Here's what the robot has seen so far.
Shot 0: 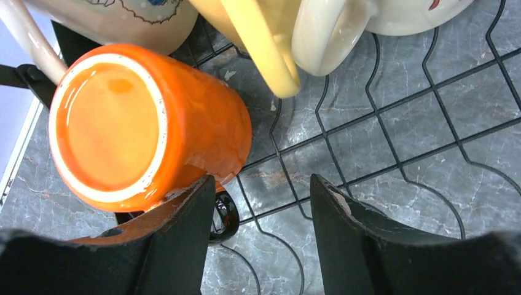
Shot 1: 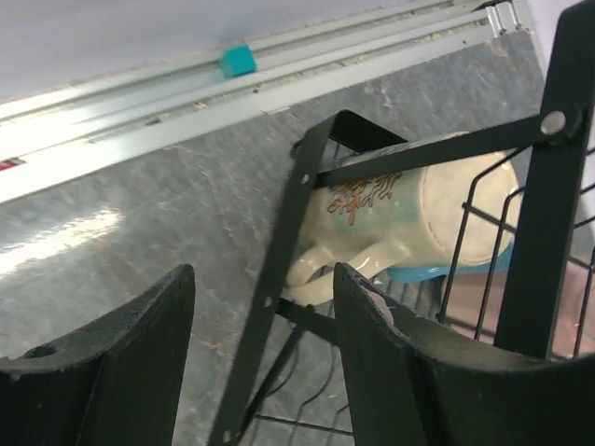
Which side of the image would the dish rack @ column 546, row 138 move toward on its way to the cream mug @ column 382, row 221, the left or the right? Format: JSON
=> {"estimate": "left"}
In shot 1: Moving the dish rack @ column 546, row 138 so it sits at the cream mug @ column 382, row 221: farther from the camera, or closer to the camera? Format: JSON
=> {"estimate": "farther"}
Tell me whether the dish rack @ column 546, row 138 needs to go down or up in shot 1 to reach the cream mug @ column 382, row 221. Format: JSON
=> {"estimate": "down"}
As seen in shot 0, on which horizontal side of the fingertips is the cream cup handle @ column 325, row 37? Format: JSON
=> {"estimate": "right"}
